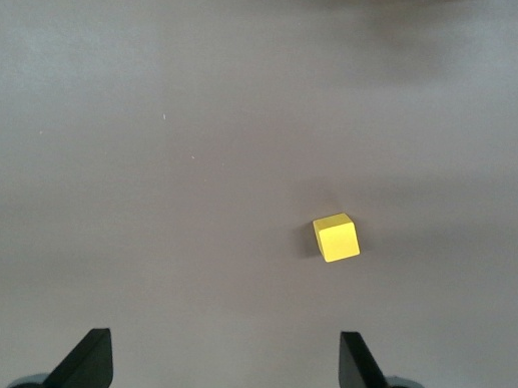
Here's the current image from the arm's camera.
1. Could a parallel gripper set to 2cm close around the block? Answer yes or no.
No.
